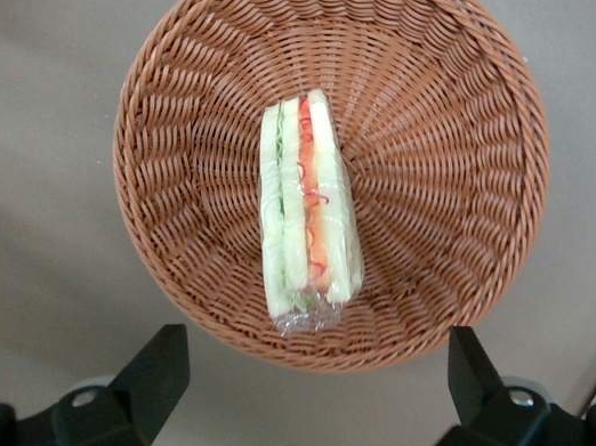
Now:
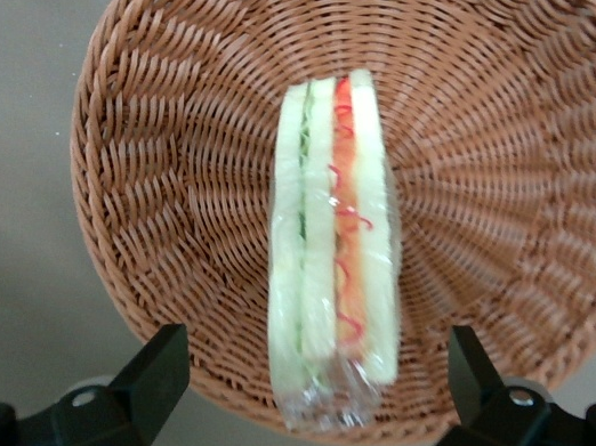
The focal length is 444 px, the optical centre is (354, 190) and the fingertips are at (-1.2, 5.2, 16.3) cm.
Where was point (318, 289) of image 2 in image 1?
[293, 245]
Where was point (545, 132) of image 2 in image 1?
[463, 119]
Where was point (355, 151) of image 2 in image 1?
[314, 150]
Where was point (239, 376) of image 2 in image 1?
[254, 329]
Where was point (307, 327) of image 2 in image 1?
[288, 271]
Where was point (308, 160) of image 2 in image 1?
[283, 160]
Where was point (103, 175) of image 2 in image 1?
[138, 187]
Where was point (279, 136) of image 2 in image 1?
[261, 145]
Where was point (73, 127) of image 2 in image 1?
[114, 155]
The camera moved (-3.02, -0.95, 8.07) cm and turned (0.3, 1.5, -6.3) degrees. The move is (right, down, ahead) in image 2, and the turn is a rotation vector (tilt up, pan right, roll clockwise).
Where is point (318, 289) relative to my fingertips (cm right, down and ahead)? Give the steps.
Match in image 1: (293, 245)
Lens distortion: small
With the camera's turn undone = (293, 245) rotated by (-0.3, -1.5, 6.3) degrees = (275, 240)
Parallax in y = 240 - 289 = -49 px
Pixels from centre = 240 - 190 = 50 px
Depth = (focal length * move down - pixels from centre * move ahead) / parallax = (444 * (-0.95) - 50 * 8.07) / (-49) = (-421.8 - 403.5) / (-49) = -825.3 / (-49) = 16.8 cm
Right of the camera = (x - centre x) * depth / focal length = (318 - 354) * 16.8 / 444 = -1.4 cm
Down from the camera = (y - centre y) * depth / focal length = (289 - 190) * 16.8 / 444 = 3.7 cm
From the fingertips = (right, down, depth) - fingertips = (-1.4, 3.7, 16.8) - (-1.2, 5.2, 16.3) = (-0.2, -1.5, 0.5) cm
Would closing now pinch that exact spot? maybe
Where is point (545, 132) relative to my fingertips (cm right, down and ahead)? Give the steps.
Match in image 1: (463, 119)
Lens distortion: small
With the camera's turn undone = (463, 119) rotated by (-0.3, -1.5, 6.3) degrees = (458, 133)
Parallax in x = 458 - 545 = -87 px
Pixels from centre = 458 - 354 = 104 px
Depth = (focal length * move right - pixels from centre * move ahead) / parallax = (444 * (-3.02) - 104 * 8.07) / (-87) = (-1340.88 - 839.28) / (-87) = -2180.16 / (-87) = 25.1 cm
Right of the camera = (x - centre x) * depth / focal length = (545 - 354) * 25.1 / 444 = 10.8 cm
Down from the camera = (y - centre y) * depth / focal length = (132 - 190) * 25.1 / 444 = -3.3 cm
From the fingertips = (right, down, depth) - fingertips = (10.8, -3.3, 25.1) - (-1.2, 5.2, 16.3) = (12.0, -8.5, 8.8) cm
Would closing now pinch that exact spot? no
